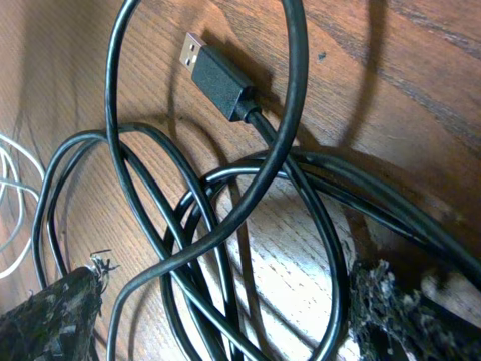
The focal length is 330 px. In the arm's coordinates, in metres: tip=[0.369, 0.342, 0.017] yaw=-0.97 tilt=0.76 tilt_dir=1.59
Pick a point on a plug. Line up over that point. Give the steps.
Plug: pixel (219, 79)
Going straight down, the gripper lands at: (265, 273)
Gap right in the picture ≈ -0.014 m
Gap up in the picture ≈ 0.069 m
Picture right, in the arm's axes = (cos(yaw), sin(yaw)) = (cos(-0.97), sin(-0.97)) = (0.565, -0.825)
Picture up, in the arm's axes = (-sin(yaw), cos(yaw)) = (0.825, 0.565)
Move = gap right * picture right + gap up * picture up = -0.014 * (0.565, -0.825) + 0.069 * (0.825, 0.565) = (0.049, 0.051) m
Goal = tip + move = (0.369, 0.342) + (0.049, 0.051) = (0.418, 0.393) m
Length of the move = sqrt(0.049^2 + 0.051^2) = 0.071 m
Already lined up (within 0.02 m)? 0.071 >= 0.02, so no
